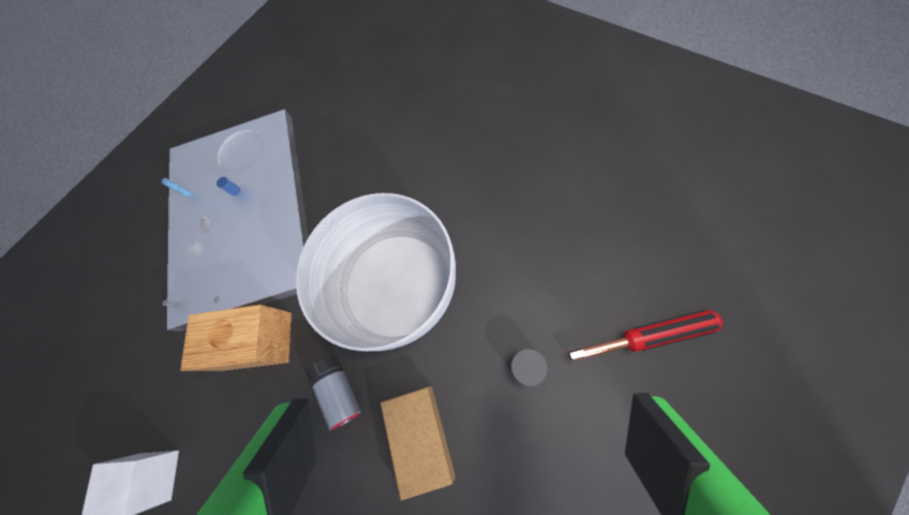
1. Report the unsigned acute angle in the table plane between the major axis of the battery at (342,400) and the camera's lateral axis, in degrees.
59
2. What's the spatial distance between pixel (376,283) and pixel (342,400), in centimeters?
9.8
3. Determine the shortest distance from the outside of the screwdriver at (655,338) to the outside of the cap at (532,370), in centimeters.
2.0
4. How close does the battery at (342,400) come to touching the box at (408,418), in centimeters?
1.9
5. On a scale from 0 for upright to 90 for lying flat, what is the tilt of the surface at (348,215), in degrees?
4
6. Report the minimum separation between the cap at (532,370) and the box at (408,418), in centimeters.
6.6
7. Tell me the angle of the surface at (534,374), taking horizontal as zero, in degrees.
0
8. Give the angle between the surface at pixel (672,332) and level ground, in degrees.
8
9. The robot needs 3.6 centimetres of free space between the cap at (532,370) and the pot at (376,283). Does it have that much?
yep
